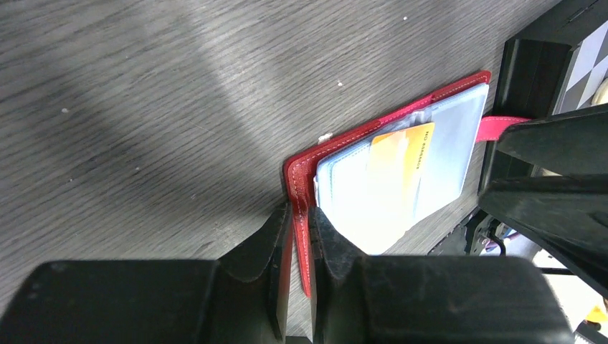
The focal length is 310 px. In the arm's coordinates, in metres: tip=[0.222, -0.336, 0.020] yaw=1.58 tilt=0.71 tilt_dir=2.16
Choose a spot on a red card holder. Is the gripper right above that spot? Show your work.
Red card holder: at (298, 168)
Spot straight below the gripper: (290, 205)
Error right in the image ≈ 0.001 m
Error up in the image ≈ 0.022 m
Image right, in the arm's axes = (cos(yaw), sin(yaw)) = (cos(1.58), sin(1.58)) = (-0.009, 1.000)
Image up, in the arm's axes = (-sin(yaw), cos(yaw)) = (-1.000, -0.009)
Move = error right × image right + error up × image up = 0.001 × (-0.009, 1.000) + 0.022 × (-1.000, -0.009) = (-0.022, 0.001) m
Target = tip + move = (0.222, -0.336) + (-0.022, 0.001) = (0.200, -0.335) m
Distance to move = √((-0.022)² + 0.001²) = 0.022 m
Lined up (within 0.02 m)? 0.022 ≥ 0.02, so no
